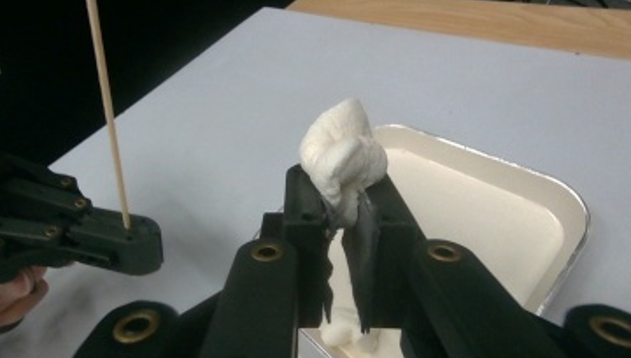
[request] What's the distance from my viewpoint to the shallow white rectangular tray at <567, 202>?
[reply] It's 20.6 centimetres away.
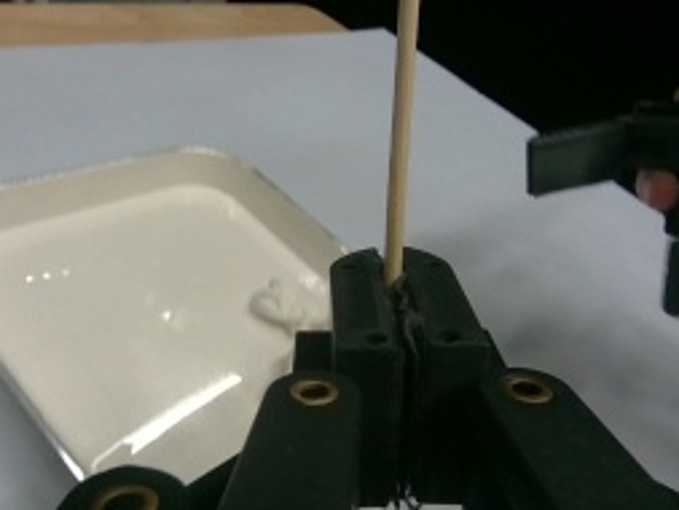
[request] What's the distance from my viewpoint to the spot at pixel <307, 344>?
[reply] It's 8.7 centimetres away.
